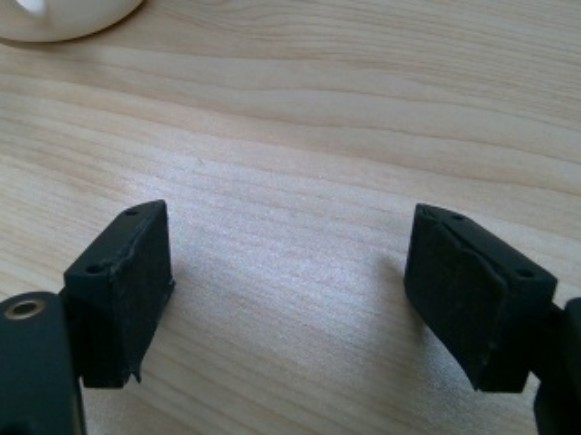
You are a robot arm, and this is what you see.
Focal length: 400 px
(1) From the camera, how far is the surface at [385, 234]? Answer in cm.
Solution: 11.7 cm
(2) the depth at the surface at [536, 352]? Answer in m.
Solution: 0.068 m
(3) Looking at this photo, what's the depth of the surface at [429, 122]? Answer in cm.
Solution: 14.0 cm
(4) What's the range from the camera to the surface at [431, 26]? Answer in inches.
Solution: 6.5 in
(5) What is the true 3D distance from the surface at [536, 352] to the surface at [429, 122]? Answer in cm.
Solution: 9.1 cm
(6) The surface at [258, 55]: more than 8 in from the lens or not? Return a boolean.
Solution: false
